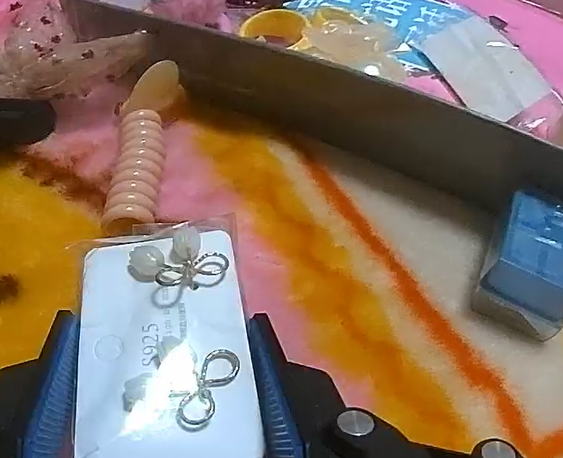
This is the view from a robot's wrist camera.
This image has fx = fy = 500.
- nearer the camera, the surface at x=212, y=168 or the surface at x=209, y=22: the surface at x=212, y=168
- distant one of the surface at x=159, y=447, the surface at x=151, y=96: the surface at x=151, y=96
- depth at the surface at x=447, y=212: 6.9 inches
